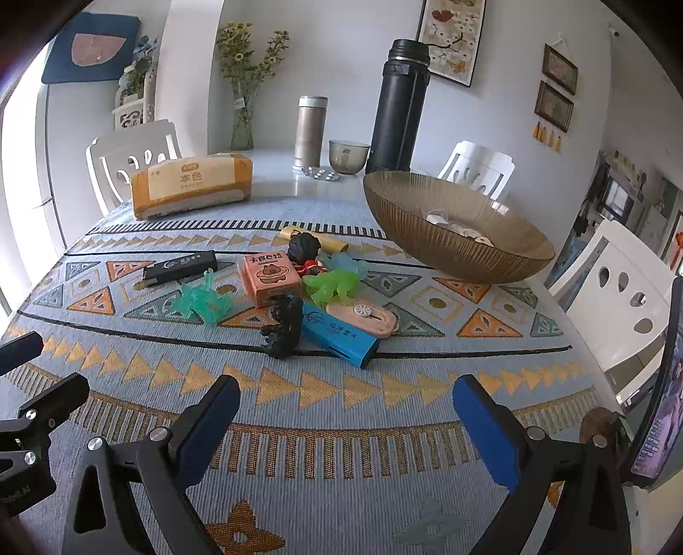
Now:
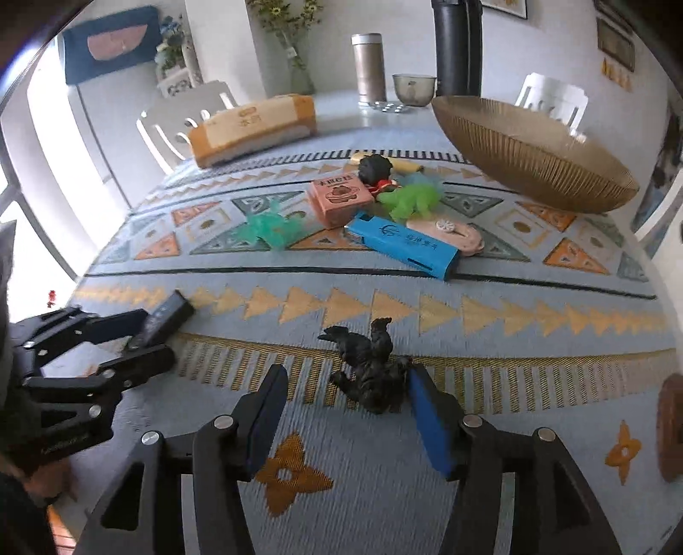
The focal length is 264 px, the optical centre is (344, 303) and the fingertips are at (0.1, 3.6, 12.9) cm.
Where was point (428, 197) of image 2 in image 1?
[348, 282]
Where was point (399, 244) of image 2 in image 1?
[322, 332]
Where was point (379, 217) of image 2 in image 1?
[304, 301]
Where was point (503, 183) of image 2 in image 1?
[421, 261]
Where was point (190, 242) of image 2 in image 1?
[124, 303]
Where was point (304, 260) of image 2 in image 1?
[235, 337]
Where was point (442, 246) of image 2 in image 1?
[360, 335]
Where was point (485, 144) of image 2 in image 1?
[407, 228]
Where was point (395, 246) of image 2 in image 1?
[319, 334]
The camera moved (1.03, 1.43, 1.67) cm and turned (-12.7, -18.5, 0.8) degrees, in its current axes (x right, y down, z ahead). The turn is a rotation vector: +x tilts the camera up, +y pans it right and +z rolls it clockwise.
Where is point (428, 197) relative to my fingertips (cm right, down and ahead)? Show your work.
Match in image 1: (348, 282)
Lens distortion: too large to triangulate
Depth by eye ≈ 17.5 cm
Right of the camera ≈ 6.2 cm
Down from the camera ≈ -7.8 cm
From the fingertips = (right, down, depth) − fingertips = (6.2, -7.8, 17.5) − (0.1, 3.6, 12.9) = (6.1, -11.4, 4.6) cm
Would closing now pinch that exact spot? no
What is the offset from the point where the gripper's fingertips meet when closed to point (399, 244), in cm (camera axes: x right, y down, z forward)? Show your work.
Match in image 1: (322, 332)
Lens distortion: too large to triangulate
Depth by eye ≈ 16.6 cm
Right of the camera ≈ 3.6 cm
Down from the camera ≈ -3.8 cm
From the fingertips = (right, down, depth) − fingertips = (3.6, -3.8, 16.6) − (0.1, 3.6, 12.9) = (3.5, -7.4, 3.7) cm
Would closing now pinch that exact spot? no
